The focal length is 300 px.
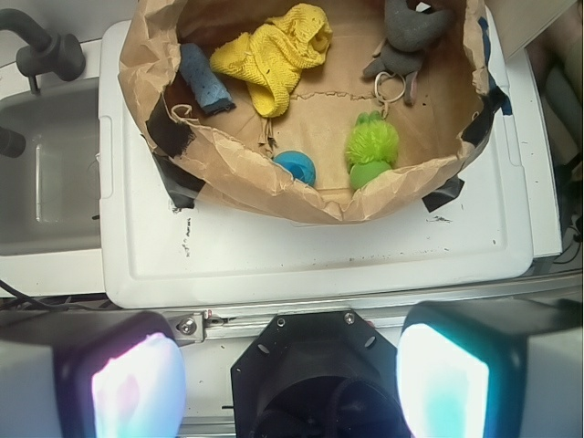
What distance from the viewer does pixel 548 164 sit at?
279 millimetres

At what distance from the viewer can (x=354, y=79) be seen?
0.283 metres

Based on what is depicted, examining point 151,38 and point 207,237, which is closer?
point 151,38

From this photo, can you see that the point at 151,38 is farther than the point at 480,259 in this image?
No

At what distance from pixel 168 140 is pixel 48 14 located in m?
0.264

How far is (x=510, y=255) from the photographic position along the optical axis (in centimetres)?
26.8

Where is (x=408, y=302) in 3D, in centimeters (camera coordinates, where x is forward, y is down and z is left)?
(27.1, 7.2, -12.0)

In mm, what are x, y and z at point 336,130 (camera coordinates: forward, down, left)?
(279, -86, -55)

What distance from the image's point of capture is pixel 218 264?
10.98 inches

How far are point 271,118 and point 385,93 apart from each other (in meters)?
0.111

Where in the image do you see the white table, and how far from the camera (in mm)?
[301, 256], 276 mm

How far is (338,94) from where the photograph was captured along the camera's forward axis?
0.282 meters

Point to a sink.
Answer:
(46, 174)

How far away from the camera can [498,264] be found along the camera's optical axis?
0.268m

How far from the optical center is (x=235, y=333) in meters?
0.276

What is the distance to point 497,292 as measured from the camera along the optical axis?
27.1 centimetres

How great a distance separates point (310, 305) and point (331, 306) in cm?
1.9

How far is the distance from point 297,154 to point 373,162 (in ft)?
0.207
